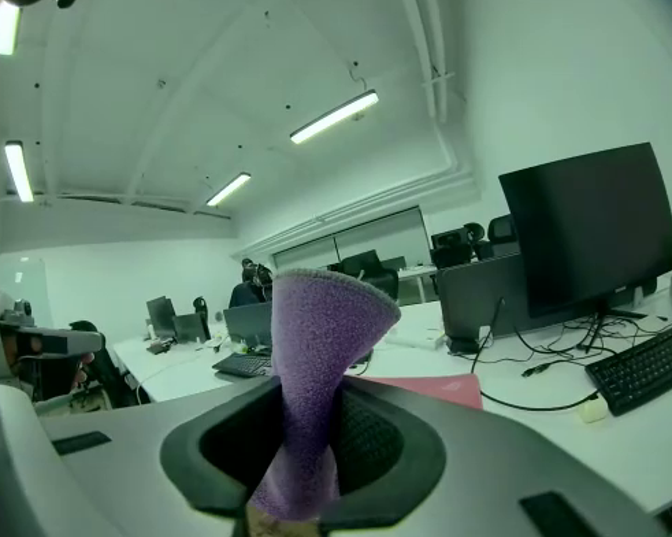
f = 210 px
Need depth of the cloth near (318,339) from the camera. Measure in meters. roughly 0.09 metres
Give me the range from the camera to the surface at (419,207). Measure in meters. roughly 3.45 metres
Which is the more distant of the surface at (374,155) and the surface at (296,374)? the surface at (374,155)
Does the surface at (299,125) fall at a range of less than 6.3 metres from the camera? yep
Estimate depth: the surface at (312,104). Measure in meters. roughly 2.49 metres
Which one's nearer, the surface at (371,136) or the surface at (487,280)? the surface at (487,280)
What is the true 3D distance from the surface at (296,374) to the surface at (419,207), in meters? roughly 3.83 metres
